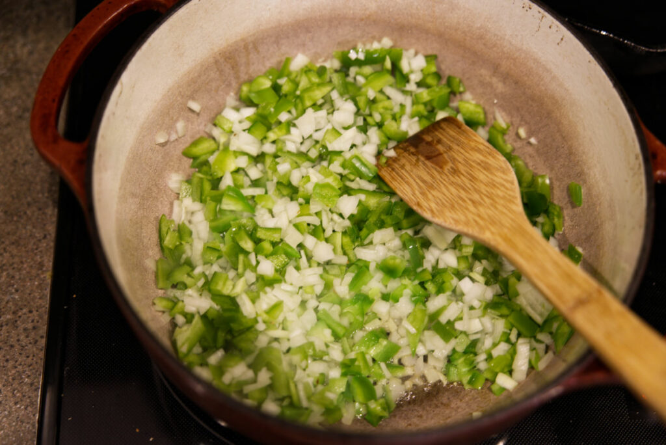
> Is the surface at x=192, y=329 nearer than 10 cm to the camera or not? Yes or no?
No.
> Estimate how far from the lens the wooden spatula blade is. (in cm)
Approx. 34.2 cm.
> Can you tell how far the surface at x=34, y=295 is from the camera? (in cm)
Approx. 35.9 cm.
